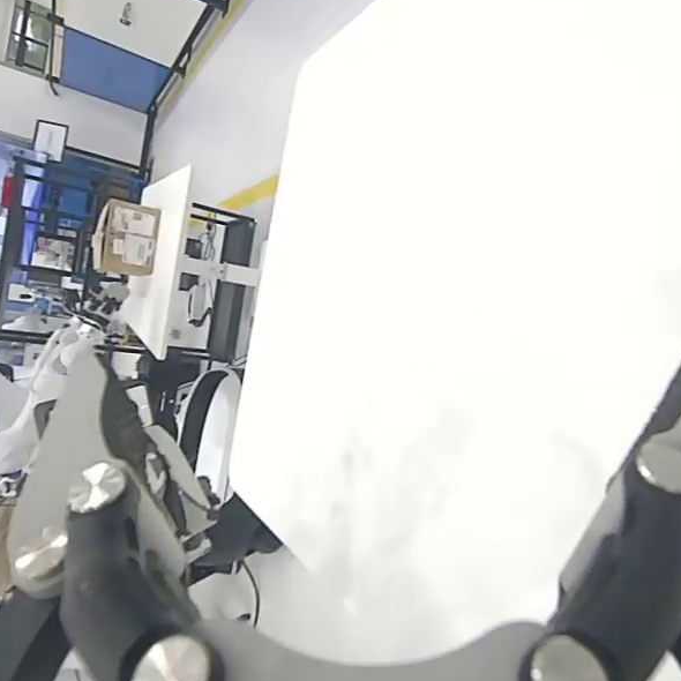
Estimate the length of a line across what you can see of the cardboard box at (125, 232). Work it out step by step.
Physical size ≈ 24.8 cm
Endpoints: (120, 275), (130, 202)
Size in pixels = √((130 - 120)² + (275 - 202)²) = 74 px
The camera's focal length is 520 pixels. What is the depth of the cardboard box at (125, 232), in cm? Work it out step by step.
Depth = focal length · physical size / size in pixels = 520 · 24.8 / 74 = 174.3 cm
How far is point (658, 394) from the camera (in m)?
0.250
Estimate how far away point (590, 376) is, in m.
0.281
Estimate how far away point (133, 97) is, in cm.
466.5
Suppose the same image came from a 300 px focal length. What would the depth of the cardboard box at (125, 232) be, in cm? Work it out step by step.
Depth = focal length · physical size / size in pixels = 300 · 24.8 / 74 = 100.5 cm
